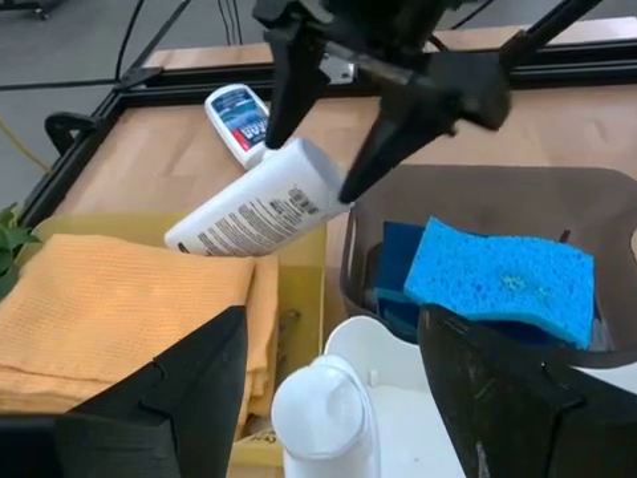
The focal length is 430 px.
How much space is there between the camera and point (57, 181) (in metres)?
0.468

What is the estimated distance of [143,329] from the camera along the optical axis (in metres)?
0.254

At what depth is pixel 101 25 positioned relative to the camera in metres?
3.098

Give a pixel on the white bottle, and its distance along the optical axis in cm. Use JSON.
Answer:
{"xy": [254, 201], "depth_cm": 28.2}

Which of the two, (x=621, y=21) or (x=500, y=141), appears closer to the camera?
(x=500, y=141)

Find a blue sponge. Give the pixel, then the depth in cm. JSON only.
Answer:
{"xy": [503, 276], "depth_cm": 26.6}

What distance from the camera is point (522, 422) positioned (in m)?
0.068

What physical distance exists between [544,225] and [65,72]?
309.4cm

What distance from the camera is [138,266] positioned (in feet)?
0.959

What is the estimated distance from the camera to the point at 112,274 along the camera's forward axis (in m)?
0.287

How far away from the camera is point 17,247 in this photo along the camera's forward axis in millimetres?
302

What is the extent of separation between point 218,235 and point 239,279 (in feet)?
0.125

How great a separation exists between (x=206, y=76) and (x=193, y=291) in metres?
0.433

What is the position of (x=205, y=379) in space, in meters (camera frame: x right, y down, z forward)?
(-0.019, 0.023, 0.069)

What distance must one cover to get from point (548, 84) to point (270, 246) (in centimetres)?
42.1

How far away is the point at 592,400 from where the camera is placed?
0.062 m

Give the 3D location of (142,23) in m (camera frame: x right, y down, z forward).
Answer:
(-1.286, -1.576, 3.054)

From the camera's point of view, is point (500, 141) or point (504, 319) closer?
point (504, 319)

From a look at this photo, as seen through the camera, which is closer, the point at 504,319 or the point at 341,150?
the point at 504,319
